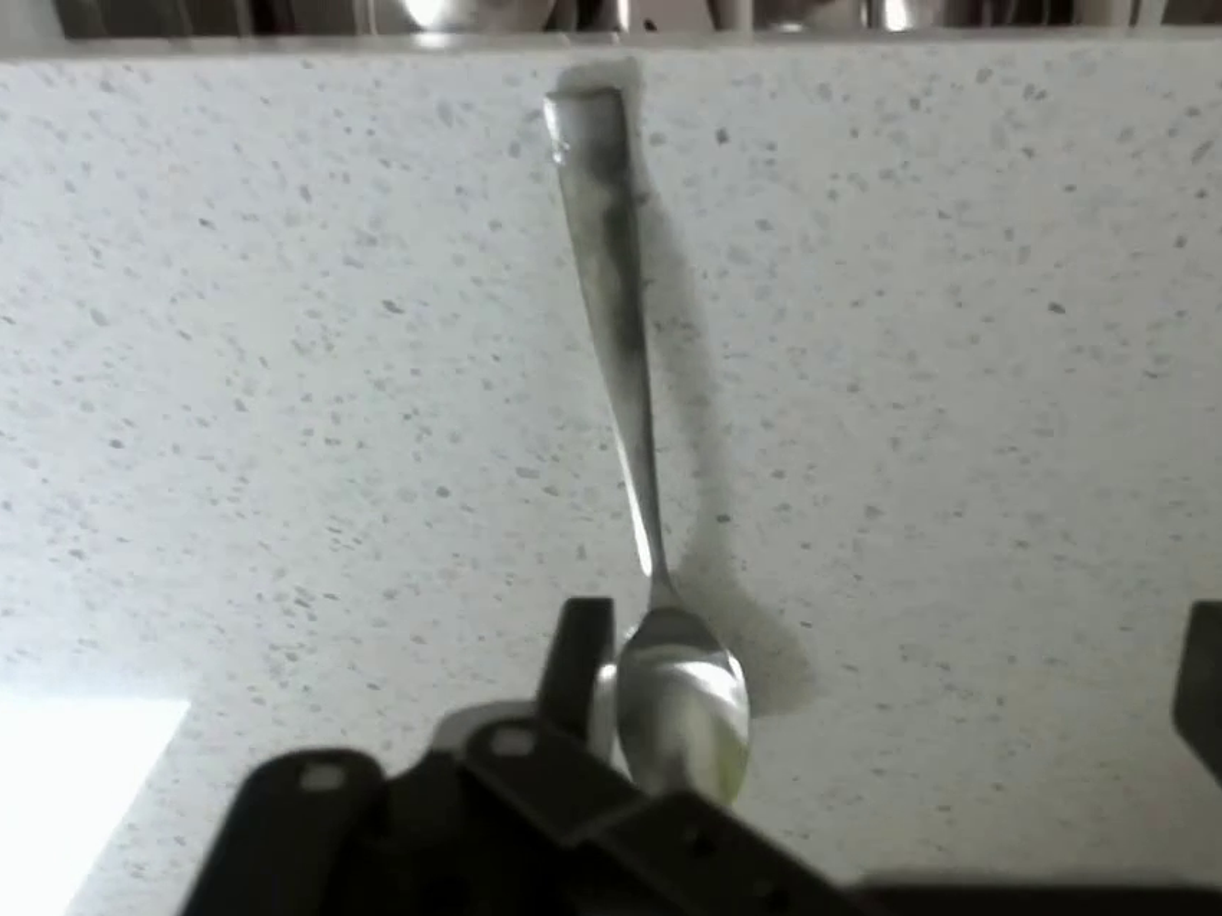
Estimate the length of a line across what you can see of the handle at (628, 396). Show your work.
True span ≈ 13.2 cm
Opposite edges: (581, 90), (660, 604)
Span in the image = √((660 - 581)² + (604 - 90)²) = 520 px
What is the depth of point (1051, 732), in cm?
32.7
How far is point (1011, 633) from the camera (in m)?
0.307
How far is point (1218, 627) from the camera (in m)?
0.148
